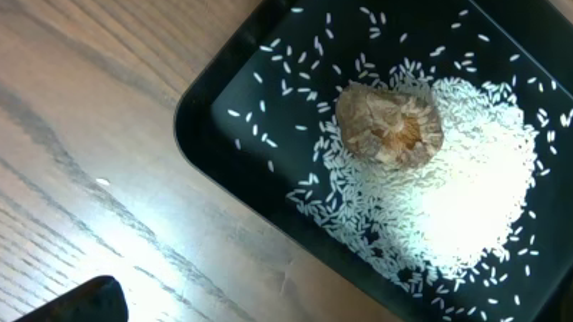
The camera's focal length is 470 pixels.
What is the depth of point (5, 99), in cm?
23.7
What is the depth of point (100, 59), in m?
0.246
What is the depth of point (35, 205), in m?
0.241
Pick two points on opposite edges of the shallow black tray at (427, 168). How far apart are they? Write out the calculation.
Actual size ≈ 19.5 cm
Edge pixels: (345, 277), (552, 7)
Apparent size = √((552 − 345)² + (277 − 7)²) = 340 px
